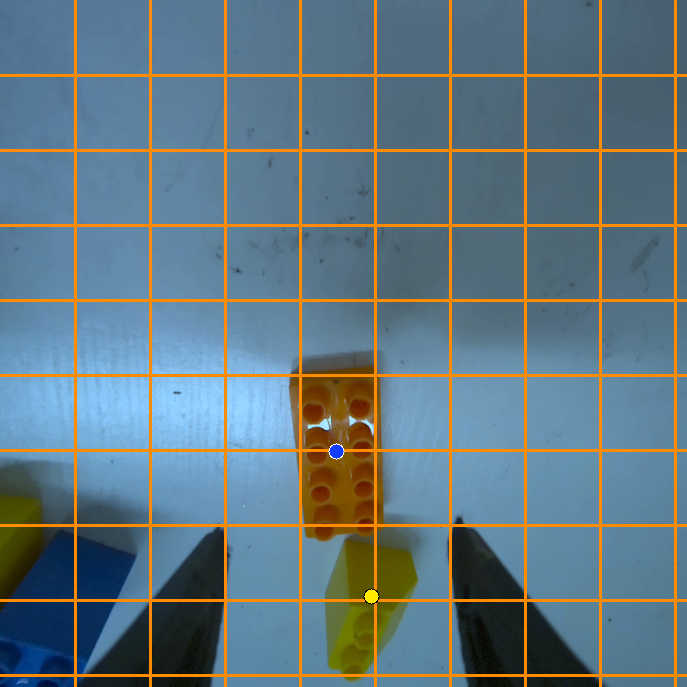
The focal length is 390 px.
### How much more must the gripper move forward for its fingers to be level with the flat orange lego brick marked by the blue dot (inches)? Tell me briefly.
About 2 inches along the axis.

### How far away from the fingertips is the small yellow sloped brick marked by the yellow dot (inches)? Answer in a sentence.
The gap is 3 inches.

